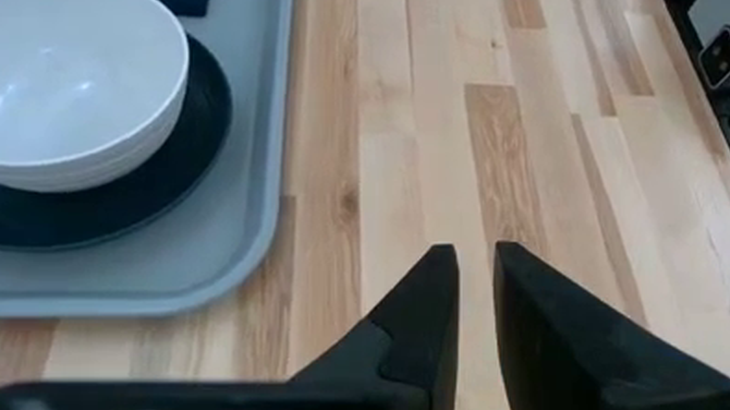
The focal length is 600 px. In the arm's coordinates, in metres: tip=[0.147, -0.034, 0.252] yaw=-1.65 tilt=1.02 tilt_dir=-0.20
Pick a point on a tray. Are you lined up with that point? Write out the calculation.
Tray: pixel (261, 106)
Spot straight below the gripper: below the image
Error right in the image ≈ -0.091 m
Error up in the image ≈ 0.258 m
Image right, in the arm's axes = (cos(yaw), sin(yaw)) = (cos(-1.65), sin(-1.65)) = (-0.079, -0.997)
Image up, in the arm's axes = (-sin(yaw), cos(yaw)) = (0.997, -0.079)
Move = error right × image right + error up × image up = -0.091 × (-0.079, -0.997) + 0.258 × (0.997, -0.079) = (0.264, 0.070) m
Target = tip + move = (0.147, -0.034) + (0.264, 0.070) = (0.411, 0.036) m
Length of the move = √(0.264² + 0.070²) = 0.273 m
Lined up (within 0.02 m)? 0.273 ≥ 0.02, so no
